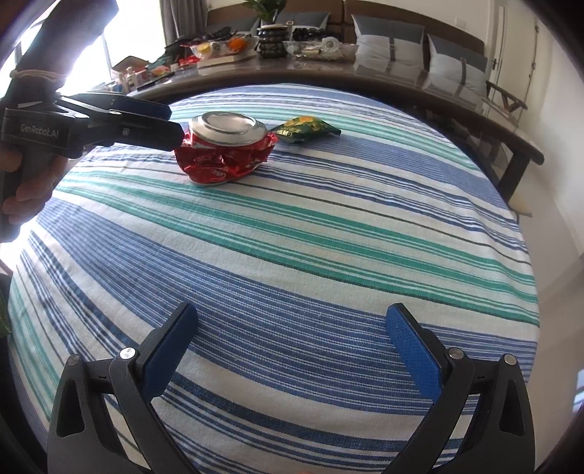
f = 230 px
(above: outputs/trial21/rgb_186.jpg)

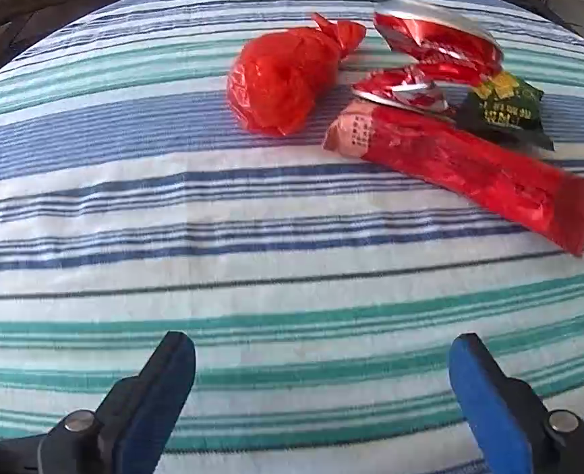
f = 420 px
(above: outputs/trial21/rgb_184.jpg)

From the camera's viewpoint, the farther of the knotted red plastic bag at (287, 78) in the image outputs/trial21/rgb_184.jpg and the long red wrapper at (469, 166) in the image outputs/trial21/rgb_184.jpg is the knotted red plastic bag.
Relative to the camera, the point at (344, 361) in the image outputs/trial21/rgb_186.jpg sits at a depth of 9 cm.
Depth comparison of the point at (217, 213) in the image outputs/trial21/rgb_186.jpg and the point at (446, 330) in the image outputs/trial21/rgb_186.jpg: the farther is the point at (217, 213) in the image outputs/trial21/rgb_186.jpg.
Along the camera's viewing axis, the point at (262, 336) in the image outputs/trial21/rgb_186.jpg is 10 cm out.
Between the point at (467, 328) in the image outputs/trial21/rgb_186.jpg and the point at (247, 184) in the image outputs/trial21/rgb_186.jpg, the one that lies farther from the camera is the point at (247, 184) in the image outputs/trial21/rgb_186.jpg.
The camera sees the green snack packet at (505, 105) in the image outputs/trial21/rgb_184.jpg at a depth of 19 cm.
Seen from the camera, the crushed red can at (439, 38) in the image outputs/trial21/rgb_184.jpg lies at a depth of 13 cm.
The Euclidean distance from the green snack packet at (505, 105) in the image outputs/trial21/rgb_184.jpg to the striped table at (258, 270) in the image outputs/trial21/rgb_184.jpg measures 15 cm.
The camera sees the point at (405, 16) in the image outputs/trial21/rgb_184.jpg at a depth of 14 cm.
